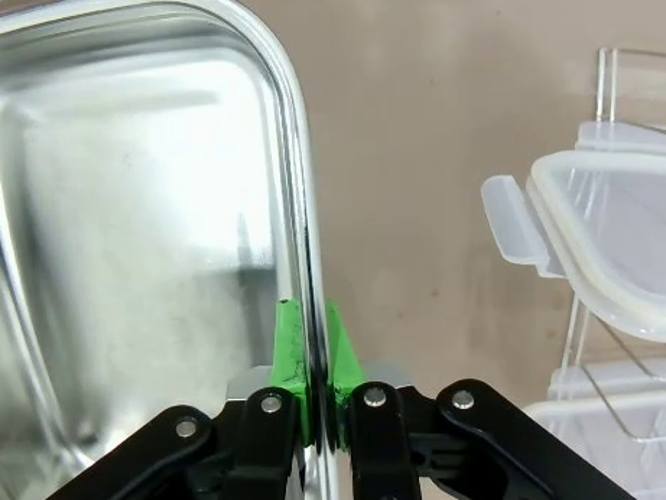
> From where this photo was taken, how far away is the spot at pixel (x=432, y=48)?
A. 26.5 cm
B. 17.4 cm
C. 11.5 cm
A.
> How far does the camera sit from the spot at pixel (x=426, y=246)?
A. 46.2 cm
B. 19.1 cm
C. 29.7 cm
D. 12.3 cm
C.
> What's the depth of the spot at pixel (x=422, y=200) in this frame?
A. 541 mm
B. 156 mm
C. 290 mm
C.
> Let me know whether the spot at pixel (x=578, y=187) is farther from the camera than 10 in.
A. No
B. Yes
A.
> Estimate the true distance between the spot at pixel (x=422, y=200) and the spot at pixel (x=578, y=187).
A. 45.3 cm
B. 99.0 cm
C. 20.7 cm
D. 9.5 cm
D.
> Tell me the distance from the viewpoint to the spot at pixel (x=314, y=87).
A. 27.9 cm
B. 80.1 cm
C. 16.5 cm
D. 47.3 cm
A.
